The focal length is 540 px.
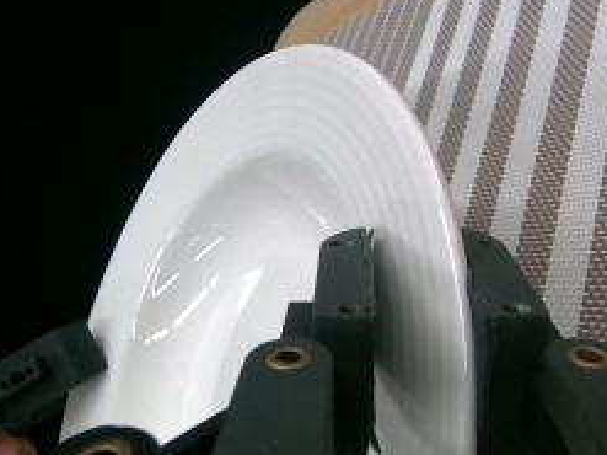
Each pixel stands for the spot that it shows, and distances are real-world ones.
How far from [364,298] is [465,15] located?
0.191 metres

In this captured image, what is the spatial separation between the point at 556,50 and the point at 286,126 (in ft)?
0.312

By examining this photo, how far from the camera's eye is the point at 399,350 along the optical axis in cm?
8.5

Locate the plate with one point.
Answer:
(264,195)

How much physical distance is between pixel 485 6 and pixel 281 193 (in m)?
0.123

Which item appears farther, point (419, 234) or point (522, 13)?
point (522, 13)

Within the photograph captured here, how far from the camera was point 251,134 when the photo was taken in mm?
179

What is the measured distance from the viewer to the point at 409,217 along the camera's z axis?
0.088m

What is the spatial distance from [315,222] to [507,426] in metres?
0.105

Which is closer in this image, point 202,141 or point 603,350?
point 603,350

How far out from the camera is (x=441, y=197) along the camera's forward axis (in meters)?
0.082

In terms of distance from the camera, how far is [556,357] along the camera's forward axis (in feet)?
0.216

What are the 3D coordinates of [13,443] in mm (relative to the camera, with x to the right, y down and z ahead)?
(-116, 88, 227)

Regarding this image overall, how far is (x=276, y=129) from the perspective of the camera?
16.6 cm

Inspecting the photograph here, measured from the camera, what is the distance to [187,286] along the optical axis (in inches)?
8.53

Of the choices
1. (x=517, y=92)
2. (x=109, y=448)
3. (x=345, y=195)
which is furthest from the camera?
(x=517, y=92)

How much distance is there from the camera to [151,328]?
218 millimetres

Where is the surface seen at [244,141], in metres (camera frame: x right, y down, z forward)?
(-0.019, -0.029, 0.183)
